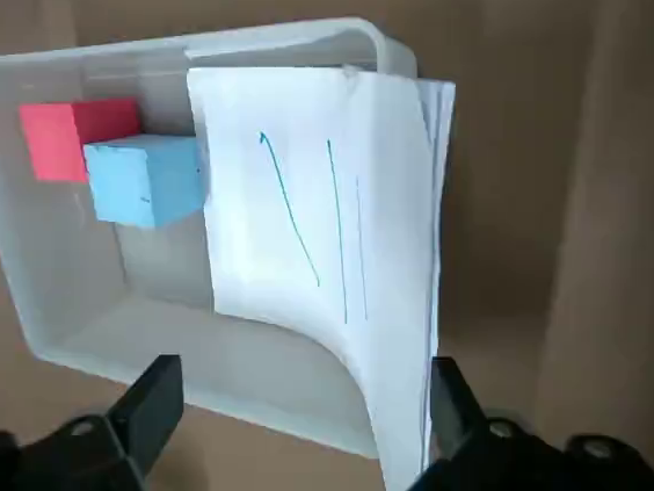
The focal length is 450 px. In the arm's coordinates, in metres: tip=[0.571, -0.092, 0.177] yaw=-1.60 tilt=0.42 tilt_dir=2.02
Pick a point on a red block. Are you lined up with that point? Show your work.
Red block: pixel (58, 128)
Where the gripper would land: (368, 285)
Error right in the picture ~ -0.264 m
Error up in the picture ~ 0.058 m
Picture right, in the arm's axes = (cos(yaw), sin(yaw)) = (cos(-1.60), sin(-1.60)) = (-0.029, -1.000)
Picture up, in the arm's axes = (-sin(yaw), cos(yaw)) = (1.000, -0.029)
Move = error right * picture right + error up * picture up = -0.264 * (-0.029, -1.000) + 0.058 * (1.000, -0.029) = (0.066, 0.262) m
Goal = tip + move = (0.571, -0.092) + (0.066, 0.262) = (0.637, 0.170) m
Length of the move = sqrt(0.066**2 + 0.262**2) = 0.270 m
Lined up (within 0.02 m)? 0.270 >= 0.02, so no
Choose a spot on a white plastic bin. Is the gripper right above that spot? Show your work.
White plastic bin: pixel (110, 296)
Where the gripper would land: (368, 285)
Error right in the picture ~ -0.299 m
Error up in the picture ~ -0.113 m
Picture right, in the arm's axes = (cos(yaw), sin(yaw)) = (cos(-1.60), sin(-1.60)) = (-0.029, -1.000)
Picture up, in the arm's axes = (-sin(yaw), cos(yaw)) = (1.000, -0.029)
Move = error right * picture right + error up * picture up = -0.299 * (-0.029, -1.000) + (-0.113) * (1.000, -0.029) = (-0.104, 0.302) m
Goal = tip + move = (0.571, -0.092) + (-0.104, 0.302) = (0.467, 0.210) m
Length of the move = sqrt((-0.104)**2 + 0.302**2) = 0.319 m
Lined up (within 0.02 m)? 0.319 >= 0.02, so no
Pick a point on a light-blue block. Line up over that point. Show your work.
Light-blue block: pixel (146, 183)
Where the gripper would land: (368, 285)
Error right in the picture ~ -0.188 m
Error up in the picture ~ 0.021 m
Picture right, in the arm's axes = (cos(yaw), sin(yaw)) = (cos(-1.60), sin(-1.60)) = (-0.029, -1.000)
Picture up, in the arm's axes = (-sin(yaw), cos(yaw)) = (1.000, -0.029)
Move = error right * picture right + error up * picture up = -0.188 * (-0.029, -1.000) + 0.021 * (1.000, -0.029) = (0.026, 0.187) m
Goal = tip + move = (0.571, -0.092) + (0.026, 0.187) = (0.597, 0.095) m
Length of the move = sqrt(0.026**2 + 0.187**2) = 0.189 m
Lined up before the move (within 0.02 m)? 0.189 >= 0.02, so no
